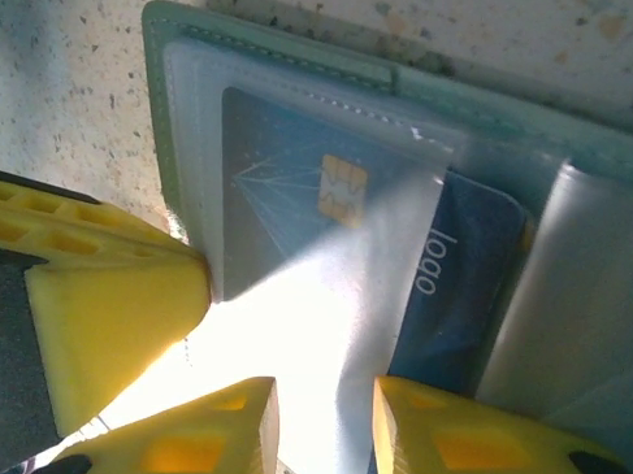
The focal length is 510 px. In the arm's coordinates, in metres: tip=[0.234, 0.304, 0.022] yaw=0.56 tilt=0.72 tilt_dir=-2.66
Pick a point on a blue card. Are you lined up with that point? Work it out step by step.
Blue card: pixel (454, 273)
Where the gripper would land, going straight down: (351, 381)
Error right in the image ≈ 0.020 m
Error up in the image ≈ 0.031 m
Image right, in the arm's axes = (cos(yaw), sin(yaw)) = (cos(0.56), sin(0.56)) = (0.847, 0.531)
Image up, in the arm's axes = (-sin(yaw), cos(yaw)) = (-0.531, 0.847)
Move = error right × image right + error up × image up = 0.020 × (0.847, 0.531) + 0.031 × (-0.531, 0.847) = (0.000, 0.037) m
Target = tip + move = (0.234, 0.304) + (0.000, 0.037) = (0.234, 0.341) m
Length of the move = √(0.000² + 0.037²) = 0.037 m
Lined up (within 0.02 m)? 0.037 ≥ 0.02, so no
